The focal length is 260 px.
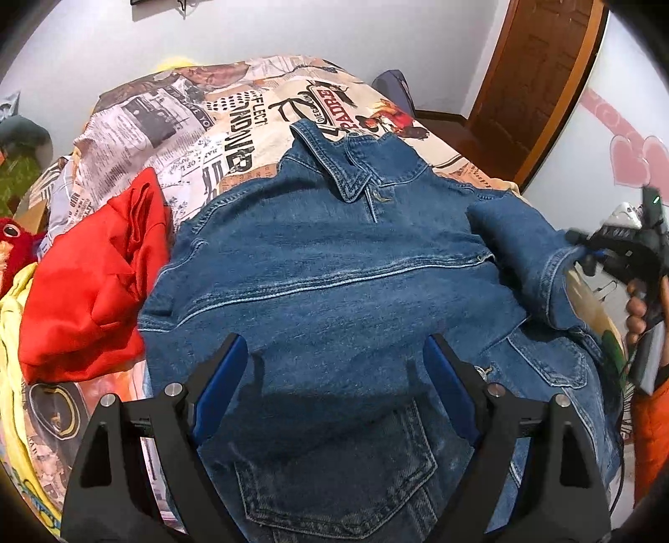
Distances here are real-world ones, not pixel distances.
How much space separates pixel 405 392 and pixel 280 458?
0.274ft

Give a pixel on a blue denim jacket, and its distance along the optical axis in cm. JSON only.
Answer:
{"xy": [334, 258], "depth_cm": 20.1}

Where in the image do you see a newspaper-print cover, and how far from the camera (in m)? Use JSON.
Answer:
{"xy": [187, 125], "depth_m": 0.373}

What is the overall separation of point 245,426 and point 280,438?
0.069ft

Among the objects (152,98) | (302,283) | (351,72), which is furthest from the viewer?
(351,72)

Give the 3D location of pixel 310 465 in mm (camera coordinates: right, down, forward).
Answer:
(-14, 108, 110)

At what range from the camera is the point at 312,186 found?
24.5cm

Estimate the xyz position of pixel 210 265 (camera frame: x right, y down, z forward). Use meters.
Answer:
(-0.100, -0.003, 0.190)

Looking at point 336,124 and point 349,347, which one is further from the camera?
point 336,124

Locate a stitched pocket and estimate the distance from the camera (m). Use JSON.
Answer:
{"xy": [334, 479], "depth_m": 0.104}

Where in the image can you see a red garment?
(92, 285)

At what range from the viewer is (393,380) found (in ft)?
0.467

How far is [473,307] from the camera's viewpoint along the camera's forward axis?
0.614 ft

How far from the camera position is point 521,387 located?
133mm

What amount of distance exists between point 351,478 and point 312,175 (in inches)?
9.84

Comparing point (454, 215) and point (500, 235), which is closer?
point (500, 235)

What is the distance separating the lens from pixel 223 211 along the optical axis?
0.752 ft

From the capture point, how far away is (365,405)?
13.2cm

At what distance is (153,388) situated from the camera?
12.8 cm

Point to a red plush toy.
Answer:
(13,233)

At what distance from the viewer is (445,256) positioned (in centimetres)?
22.3

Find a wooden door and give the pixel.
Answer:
[535,84]

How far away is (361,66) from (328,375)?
163.7cm
